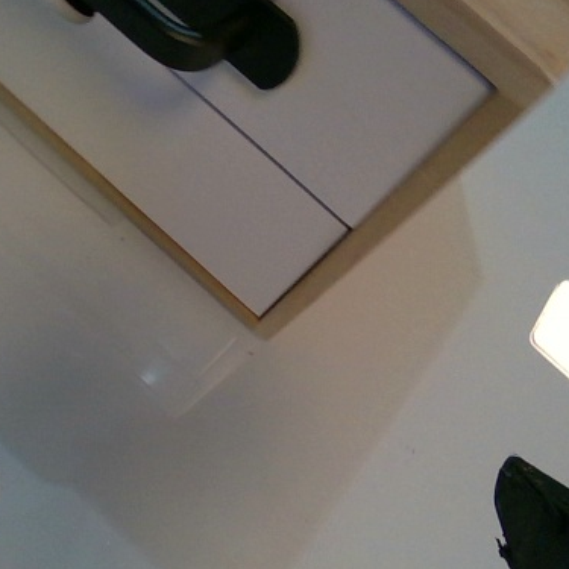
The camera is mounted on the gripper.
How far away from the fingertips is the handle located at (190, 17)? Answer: 6.1 inches
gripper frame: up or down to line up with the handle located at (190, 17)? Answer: up
